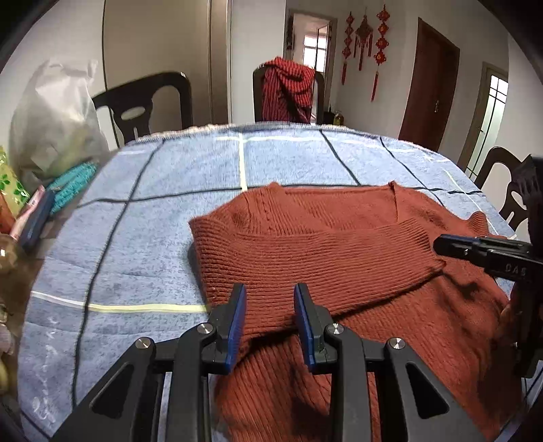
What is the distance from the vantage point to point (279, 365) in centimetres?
11.1

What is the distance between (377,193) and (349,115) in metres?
3.022

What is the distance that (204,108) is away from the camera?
808mm

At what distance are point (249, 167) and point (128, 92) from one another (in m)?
0.541

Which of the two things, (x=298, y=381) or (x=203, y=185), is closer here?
(x=298, y=381)

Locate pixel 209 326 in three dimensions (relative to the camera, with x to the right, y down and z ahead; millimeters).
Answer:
(-24, 38, 78)

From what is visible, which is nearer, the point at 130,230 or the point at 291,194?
the point at 130,230

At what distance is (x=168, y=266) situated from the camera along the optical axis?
17.1 centimetres

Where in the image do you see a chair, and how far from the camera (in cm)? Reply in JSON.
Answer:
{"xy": [258, 93], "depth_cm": 89.2}

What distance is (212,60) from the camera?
2.131 feet

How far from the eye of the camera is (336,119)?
2701mm

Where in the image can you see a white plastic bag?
[51, 129]

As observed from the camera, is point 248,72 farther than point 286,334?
Yes

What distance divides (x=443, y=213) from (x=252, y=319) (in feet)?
1.012

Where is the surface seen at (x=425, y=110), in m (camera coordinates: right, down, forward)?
(1.936, -1.528, 1.694)

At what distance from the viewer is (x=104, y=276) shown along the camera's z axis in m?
0.156

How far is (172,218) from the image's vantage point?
8.51 inches

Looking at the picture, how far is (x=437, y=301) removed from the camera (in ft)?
0.473

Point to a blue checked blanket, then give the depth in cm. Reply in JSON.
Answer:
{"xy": [163, 211], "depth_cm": 22.4}

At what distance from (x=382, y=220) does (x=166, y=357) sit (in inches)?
9.73

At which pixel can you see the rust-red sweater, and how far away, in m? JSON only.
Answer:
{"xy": [339, 258], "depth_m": 0.179}
